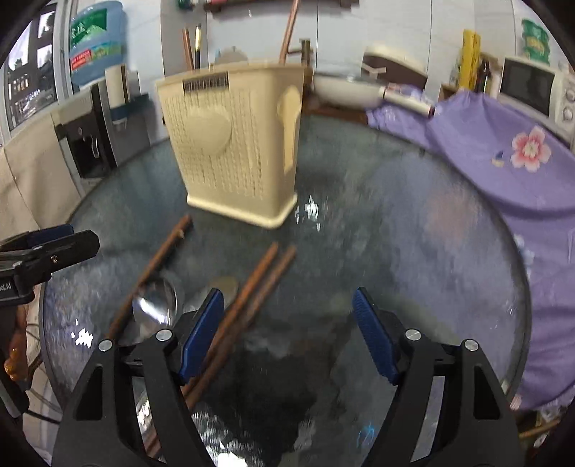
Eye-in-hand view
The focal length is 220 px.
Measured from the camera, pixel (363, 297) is 10 centimeters away.
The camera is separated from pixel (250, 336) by 15 centimeters.
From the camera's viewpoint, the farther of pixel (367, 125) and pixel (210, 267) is pixel (367, 125).
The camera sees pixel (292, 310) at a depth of 16 centimeters.
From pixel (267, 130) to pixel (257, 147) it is 2 centimeters.
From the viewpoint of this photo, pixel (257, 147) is 17 centimeters away.
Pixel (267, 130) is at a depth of 16 centimeters.
